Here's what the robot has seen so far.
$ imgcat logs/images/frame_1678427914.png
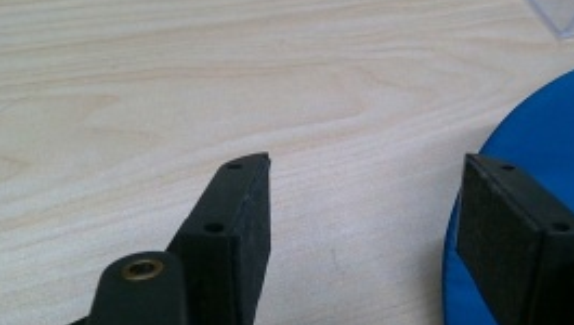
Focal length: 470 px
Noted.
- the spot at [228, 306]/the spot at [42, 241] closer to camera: the spot at [228, 306]
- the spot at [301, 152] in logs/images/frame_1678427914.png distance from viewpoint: 6.5 inches
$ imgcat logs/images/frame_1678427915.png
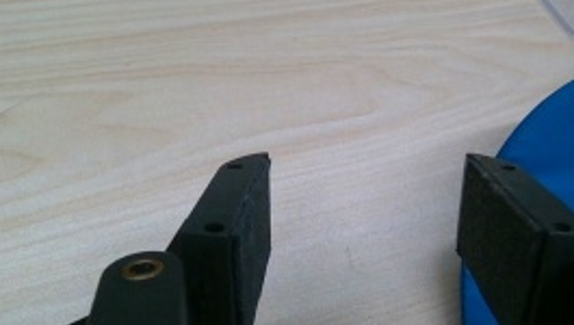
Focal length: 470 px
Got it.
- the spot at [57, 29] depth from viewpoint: 7.6 inches
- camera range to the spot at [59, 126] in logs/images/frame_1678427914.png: 6.6 inches
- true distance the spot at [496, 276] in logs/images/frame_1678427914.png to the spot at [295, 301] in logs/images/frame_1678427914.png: 2.5 inches
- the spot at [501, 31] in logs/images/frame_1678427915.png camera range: 8.1 inches
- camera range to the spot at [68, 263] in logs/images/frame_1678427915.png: 5.4 inches
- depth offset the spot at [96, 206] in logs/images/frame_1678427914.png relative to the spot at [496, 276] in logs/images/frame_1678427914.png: 2.5 inches
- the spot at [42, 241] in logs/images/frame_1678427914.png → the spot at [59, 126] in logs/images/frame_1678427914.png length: 1.7 inches
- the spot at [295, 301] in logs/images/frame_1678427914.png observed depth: 5.3 inches
